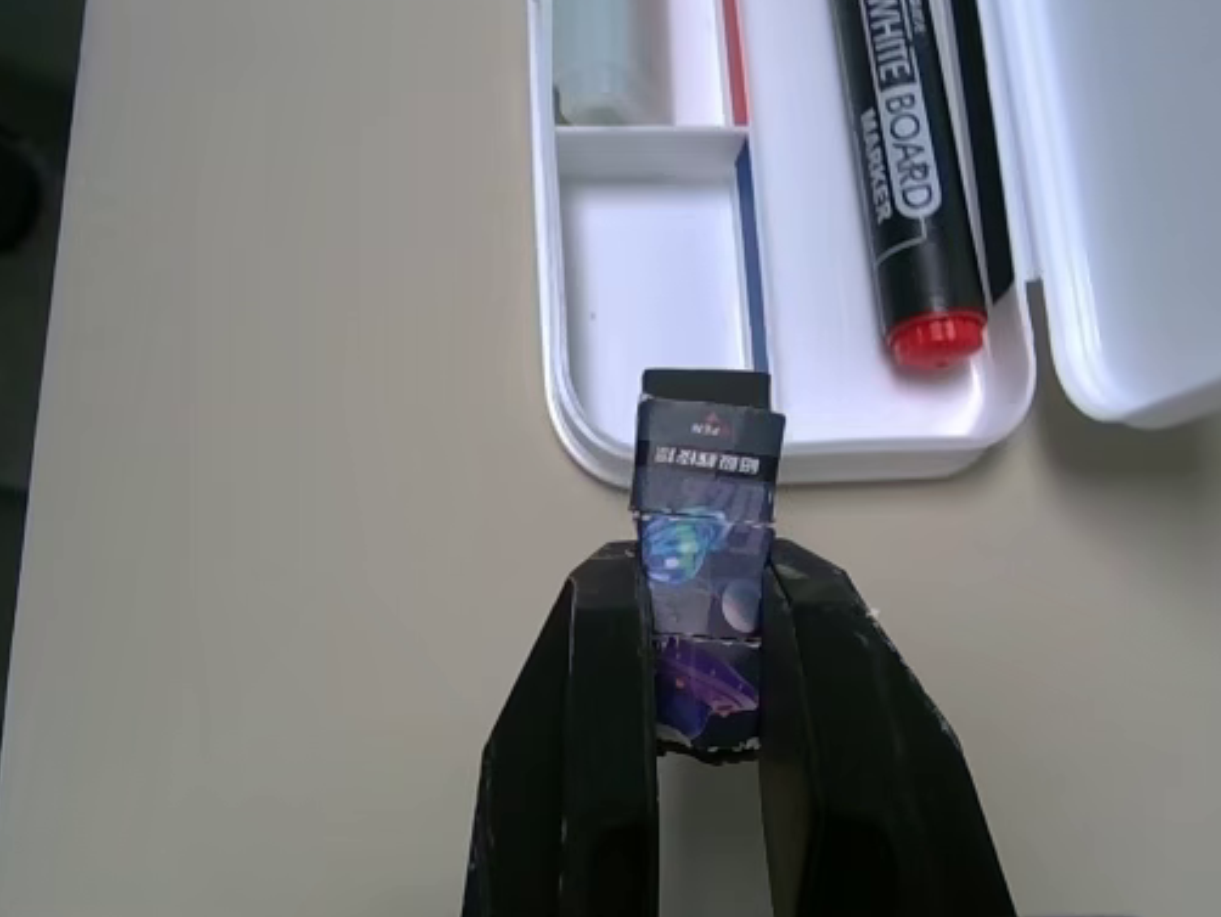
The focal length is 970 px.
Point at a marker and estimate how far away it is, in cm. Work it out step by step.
Position in the image: (932, 300)
Edge pixels: (857, 157), (953, 142)
Span in pixels = sqrt((953 - 857)^2 + (157 - 142)^2) = 97 px
Real span: about 1.7 cm
Distance from the camera = focal length * real span / span in pixels = 970 * 1.7 / 97 = 17.0 cm
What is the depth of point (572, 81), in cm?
17.0
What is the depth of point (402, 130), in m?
0.182
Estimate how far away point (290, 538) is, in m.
0.166
